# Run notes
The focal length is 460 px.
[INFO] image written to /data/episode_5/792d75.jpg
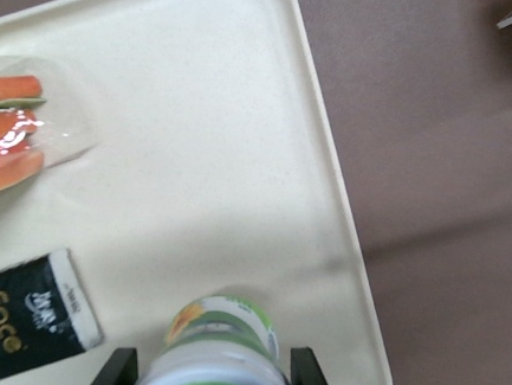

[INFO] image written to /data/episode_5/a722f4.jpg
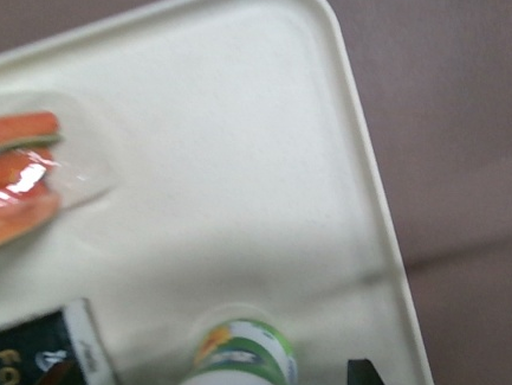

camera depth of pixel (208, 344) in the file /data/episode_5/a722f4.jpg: 200 mm
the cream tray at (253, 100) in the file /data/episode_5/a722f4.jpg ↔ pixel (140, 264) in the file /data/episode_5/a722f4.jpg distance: 97 mm
